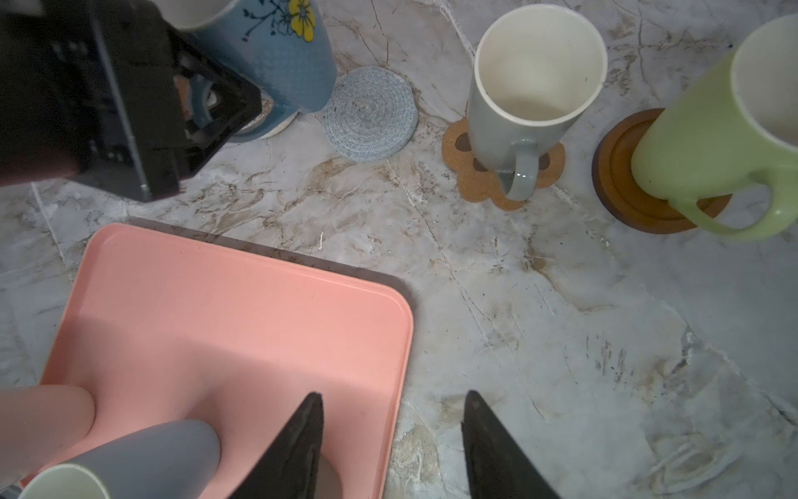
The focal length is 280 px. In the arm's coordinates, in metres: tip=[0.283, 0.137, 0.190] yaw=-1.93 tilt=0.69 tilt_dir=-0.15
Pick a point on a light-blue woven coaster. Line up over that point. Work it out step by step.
Light-blue woven coaster: at (370, 118)
Going straight down, the gripper lands at: (421, 343)
Error right in the picture ≈ -0.050 m
Error up in the picture ≈ 0.219 m
Picture right, in the arm's axes = (cos(yaw), sin(yaw)) = (cos(-1.93), sin(-1.93)) = (-0.352, -0.936)
Picture up, in the arm's axes = (-sin(yaw), cos(yaw)) = (0.936, -0.352)
Move = error right × picture right + error up × picture up = -0.050 × (-0.352, -0.936) + 0.219 × (0.936, -0.352) = (0.223, -0.030) m
New position = tip + move = (0.283, 0.137) + (0.223, -0.030) = (0.506, 0.107) m
Length of the move = √(0.223² + (-0.030)²) = 0.225 m
Already lined up (within 0.02 m)? 0.225 ≥ 0.02, so no
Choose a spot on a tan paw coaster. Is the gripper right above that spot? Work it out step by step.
Tan paw coaster: at (478, 182)
Going straight down, the gripper lands at: (421, 343)
Error right in the picture ≈ 0.060 m
Error up in the picture ≈ 0.144 m
Picture right, in the arm's axes = (cos(yaw), sin(yaw)) = (cos(-1.93), sin(-1.93)) = (-0.352, -0.936)
Picture up, in the arm's axes = (-sin(yaw), cos(yaw)) = (0.936, -0.352)
Move = error right × picture right + error up × picture up = 0.060 × (-0.352, -0.936) + 0.144 × (0.936, -0.352) = (0.114, -0.107) m
New position = tip + move = (0.283, 0.137) + (0.114, -0.107) = (0.397, 0.030) m
Length of the move = √(0.114² + (-0.107)²) = 0.156 m
Lined up (within 0.02 m)? 0.156 ≥ 0.02, so no
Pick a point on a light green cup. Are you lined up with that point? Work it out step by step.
Light green cup: at (719, 144)
Going straight down, the gripper lands at: (421, 343)
Error right in the picture ≈ 0.192 m
Error up in the picture ≈ 0.122 m
Picture right, in the arm's axes = (cos(yaw), sin(yaw)) = (cos(-1.93), sin(-1.93)) = (-0.352, -0.936)
Picture up, in the arm's axes = (-sin(yaw), cos(yaw)) = (0.936, -0.352)
Move = error right × picture right + error up × picture up = 0.192 × (-0.352, -0.936) + 0.122 × (0.936, -0.352) = (0.047, -0.223) m
New position = tip + move = (0.283, 0.137) + (0.047, -0.223) = (0.330, -0.086) m
Length of the move = √(0.047² + (-0.223)²) = 0.228 m
Lined up (within 0.02 m)? 0.228 ≥ 0.02, so no
